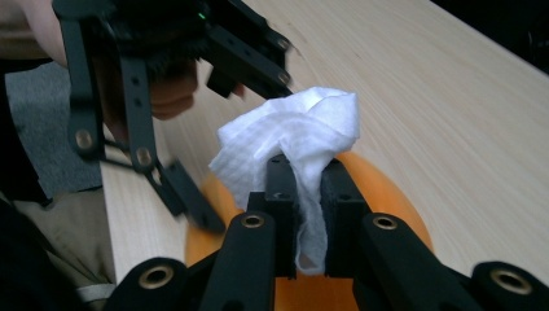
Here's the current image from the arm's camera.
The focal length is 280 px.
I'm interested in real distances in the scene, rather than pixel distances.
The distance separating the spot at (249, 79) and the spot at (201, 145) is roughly 0.142m.
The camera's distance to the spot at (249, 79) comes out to 0.158m.
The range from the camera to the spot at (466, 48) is 0.443m.
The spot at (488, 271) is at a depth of 0.053m.
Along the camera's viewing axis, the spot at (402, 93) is 0.359m out.
